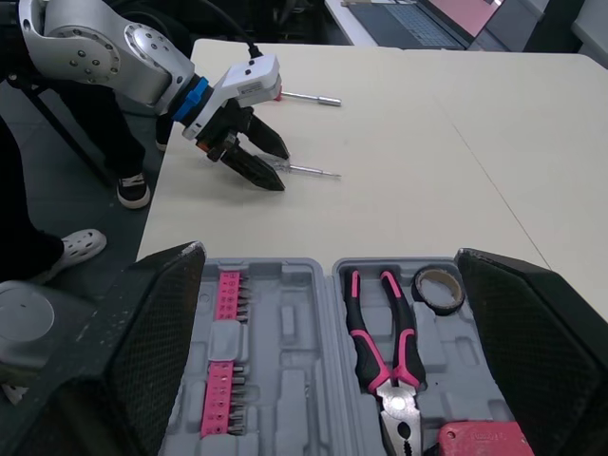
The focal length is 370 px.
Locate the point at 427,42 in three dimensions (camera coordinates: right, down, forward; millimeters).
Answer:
(308, -481, 932)

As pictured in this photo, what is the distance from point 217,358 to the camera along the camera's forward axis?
257 mm

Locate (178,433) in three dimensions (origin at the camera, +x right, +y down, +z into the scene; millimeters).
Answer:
(-80, 126, 232)

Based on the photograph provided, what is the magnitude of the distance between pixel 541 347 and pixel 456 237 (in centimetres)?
32.9

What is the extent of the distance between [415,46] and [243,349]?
2.957 ft

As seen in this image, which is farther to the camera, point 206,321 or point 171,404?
point 206,321

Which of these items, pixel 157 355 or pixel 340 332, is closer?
pixel 157 355

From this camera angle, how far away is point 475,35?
0.901 m

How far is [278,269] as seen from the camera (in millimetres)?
318

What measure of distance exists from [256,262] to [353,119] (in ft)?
0.976

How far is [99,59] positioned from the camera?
31.3 cm

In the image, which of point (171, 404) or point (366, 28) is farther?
point (366, 28)

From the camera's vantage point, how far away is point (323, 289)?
0.300 metres

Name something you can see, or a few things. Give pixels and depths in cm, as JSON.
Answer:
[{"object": "tape roll", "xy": [436, 288], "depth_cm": 31.7}, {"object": "tape measure", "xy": [479, 443], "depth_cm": 22.8}, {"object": "pliers", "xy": [365, 363], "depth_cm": 26.2}]

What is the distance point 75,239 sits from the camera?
114.1 centimetres

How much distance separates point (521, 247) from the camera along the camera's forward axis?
1.228ft

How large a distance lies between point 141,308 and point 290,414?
0.202 metres

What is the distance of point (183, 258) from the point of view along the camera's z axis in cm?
8.6
